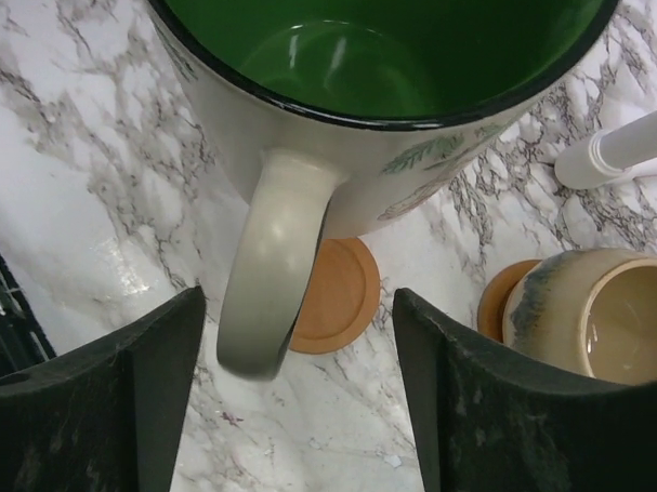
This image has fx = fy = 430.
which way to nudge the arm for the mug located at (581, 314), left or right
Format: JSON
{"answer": "right"}

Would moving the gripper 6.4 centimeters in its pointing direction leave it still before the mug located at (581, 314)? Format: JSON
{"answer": false}

